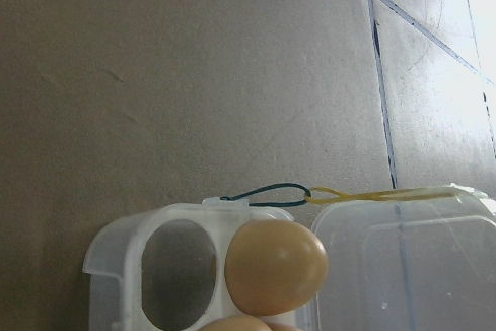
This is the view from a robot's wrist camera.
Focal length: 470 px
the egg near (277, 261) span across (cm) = 4.5
